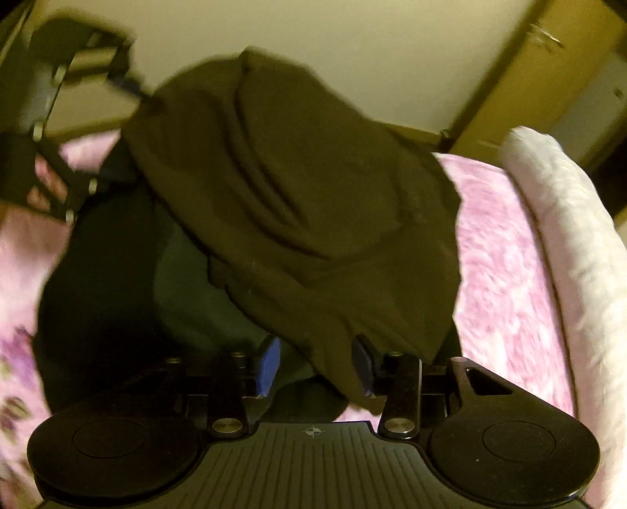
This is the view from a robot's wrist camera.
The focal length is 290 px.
depth to pixel (233, 298) (cm) = 19.8
closer one (pixel (417, 52), pixel (487, 421)) = pixel (487, 421)
pixel (428, 246) depth value (cm) = 29.4
z offset pixel (477, 317) from pixel (220, 273) (cm) = 13.5
range to pixel (420, 217) (cm) = 30.3
3D distance between pixel (487, 421) and pixel (428, 246) (cm) = 26.5
pixel (420, 217)–pixel (417, 52) distance (cm) = 101.5
pixel (477, 317) to pixel (220, 273) straight line (cm) = 31.9
